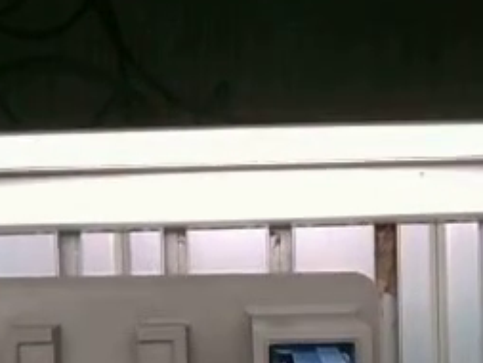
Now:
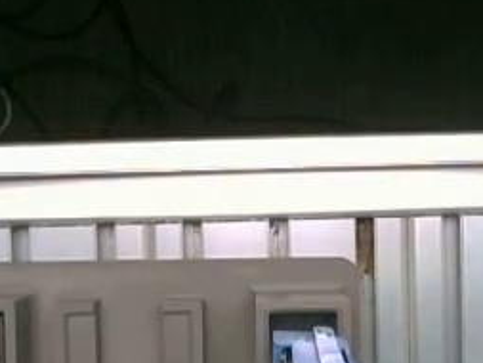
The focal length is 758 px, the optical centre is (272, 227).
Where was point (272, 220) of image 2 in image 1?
[272, 227]
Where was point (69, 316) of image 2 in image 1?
[22, 346]
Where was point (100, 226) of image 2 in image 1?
[62, 234]
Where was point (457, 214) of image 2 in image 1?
out of view
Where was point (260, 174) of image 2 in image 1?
[258, 172]
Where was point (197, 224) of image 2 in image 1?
[181, 232]
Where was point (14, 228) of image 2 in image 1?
out of view
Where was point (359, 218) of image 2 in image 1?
[379, 225]
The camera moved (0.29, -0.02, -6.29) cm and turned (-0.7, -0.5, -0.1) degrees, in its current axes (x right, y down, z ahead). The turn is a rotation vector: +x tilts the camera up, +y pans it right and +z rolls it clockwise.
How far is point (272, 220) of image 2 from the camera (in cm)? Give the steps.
Match in image 1: (272, 227)
Lens distortion: small
Without the rotation = (272, 227) rotated by (0.7, 0.5, 0.1) degrees = (279, 218)
Disparity in x = 279 - 272 = 7 px, too small to triangulate
Depth ≈ 35.0 cm
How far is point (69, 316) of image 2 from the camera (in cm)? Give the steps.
Match in image 1: (22, 346)
Lens distortion: small
Without the rotation = (22, 346) rotated by (0.7, 0.5, 0.1) degrees = (30, 336)
Disparity in x = 30 - 69 = -39 px
Pixels from centre = 30 - 272 = -242 px
Depth = (focal length · move right - pixels from centre · move ahead) / disparity = (758 · 0.29 - (-242) · (-6.29)) / (-39) = (219.82 - 1522.18) / (-39) = -1302.36 / (-39) = 33.4 cm
